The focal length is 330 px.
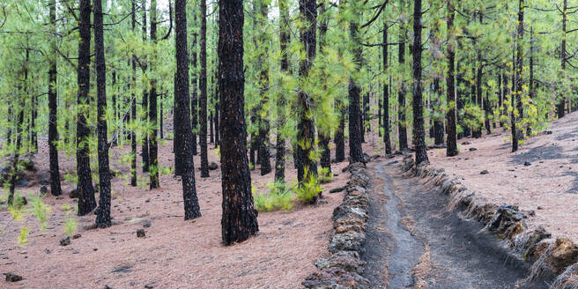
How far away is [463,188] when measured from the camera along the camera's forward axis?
6.77 meters

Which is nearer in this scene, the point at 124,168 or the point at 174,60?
the point at 174,60

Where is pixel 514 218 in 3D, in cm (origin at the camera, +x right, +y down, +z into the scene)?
(306, 101, 453)

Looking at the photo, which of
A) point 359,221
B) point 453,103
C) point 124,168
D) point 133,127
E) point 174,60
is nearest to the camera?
point 359,221

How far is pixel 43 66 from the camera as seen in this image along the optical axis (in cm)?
1240

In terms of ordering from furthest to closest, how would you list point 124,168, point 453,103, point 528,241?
point 124,168, point 453,103, point 528,241

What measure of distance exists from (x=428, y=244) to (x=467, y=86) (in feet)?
68.7

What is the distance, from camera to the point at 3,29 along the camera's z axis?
1120 cm

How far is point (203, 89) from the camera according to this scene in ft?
51.7

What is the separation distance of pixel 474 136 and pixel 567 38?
26.4 ft

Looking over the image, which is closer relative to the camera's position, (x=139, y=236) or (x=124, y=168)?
(x=139, y=236)

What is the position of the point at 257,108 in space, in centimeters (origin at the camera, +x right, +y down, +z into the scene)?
(-121, -138, 1293)

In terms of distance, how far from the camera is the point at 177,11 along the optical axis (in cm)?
809

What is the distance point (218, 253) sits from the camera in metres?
5.19

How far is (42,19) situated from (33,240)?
7714 mm

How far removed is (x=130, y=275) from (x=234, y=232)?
1653mm

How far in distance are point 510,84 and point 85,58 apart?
590 inches

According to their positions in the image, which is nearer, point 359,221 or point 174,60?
point 359,221

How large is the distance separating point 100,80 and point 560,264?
9.97 meters

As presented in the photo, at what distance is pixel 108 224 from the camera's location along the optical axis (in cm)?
922

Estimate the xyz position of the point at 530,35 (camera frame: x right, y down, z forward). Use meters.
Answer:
(9.68, -4.36, 13.34)

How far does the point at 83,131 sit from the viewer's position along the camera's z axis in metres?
10.6

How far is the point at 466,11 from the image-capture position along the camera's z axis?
45.4 feet
